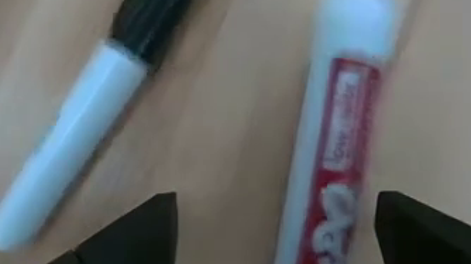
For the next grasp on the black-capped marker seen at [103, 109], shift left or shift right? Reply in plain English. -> The black-capped marker seen at [103, 109] is positioned to the gripper's left.
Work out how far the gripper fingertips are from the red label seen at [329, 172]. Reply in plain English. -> From the end effector fingertips to the red label seen at [329, 172] it is 2.1 cm.
